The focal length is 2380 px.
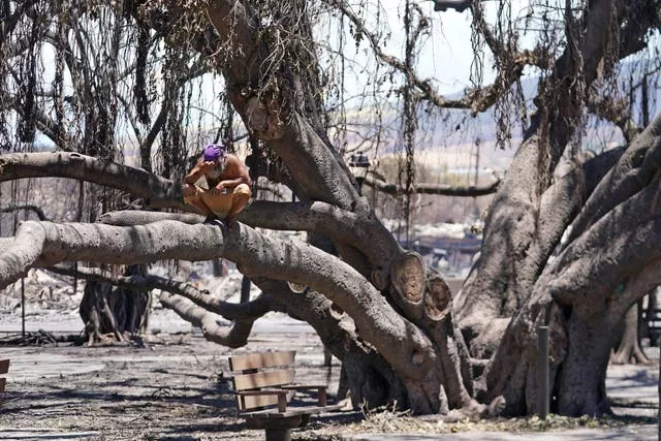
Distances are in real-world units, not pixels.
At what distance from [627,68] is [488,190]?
785 centimetres

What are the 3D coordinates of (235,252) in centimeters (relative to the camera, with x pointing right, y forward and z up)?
(-79, 1995, -27)

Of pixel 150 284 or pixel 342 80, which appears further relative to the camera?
pixel 150 284

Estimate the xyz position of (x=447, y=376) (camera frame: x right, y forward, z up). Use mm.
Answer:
(1225, 24828, -1630)

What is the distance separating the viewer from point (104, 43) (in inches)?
809

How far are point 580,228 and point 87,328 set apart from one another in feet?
93.8

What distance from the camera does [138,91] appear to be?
73.9ft

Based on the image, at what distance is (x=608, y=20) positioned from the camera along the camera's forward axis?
23.7 metres

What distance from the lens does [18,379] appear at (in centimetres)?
3466

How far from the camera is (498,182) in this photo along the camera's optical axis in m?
33.9

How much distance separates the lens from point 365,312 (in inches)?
915

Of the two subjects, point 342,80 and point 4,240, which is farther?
point 342,80

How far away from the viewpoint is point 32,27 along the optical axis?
2102 centimetres

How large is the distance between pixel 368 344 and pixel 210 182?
750cm

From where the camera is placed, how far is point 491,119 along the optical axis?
25.1 m

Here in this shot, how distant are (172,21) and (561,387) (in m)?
6.60

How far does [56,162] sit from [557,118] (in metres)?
6.83

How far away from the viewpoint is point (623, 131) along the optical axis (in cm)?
2994

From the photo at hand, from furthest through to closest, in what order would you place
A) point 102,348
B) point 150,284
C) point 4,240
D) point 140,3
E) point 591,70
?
point 102,348 > point 150,284 > point 591,70 > point 140,3 > point 4,240

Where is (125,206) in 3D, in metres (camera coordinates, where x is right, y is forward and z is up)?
(-2.14, 24.78, 0.15)

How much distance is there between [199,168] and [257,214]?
3227 mm

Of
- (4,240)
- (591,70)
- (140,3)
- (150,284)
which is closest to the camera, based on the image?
(4,240)

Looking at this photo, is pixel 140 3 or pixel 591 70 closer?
pixel 140 3
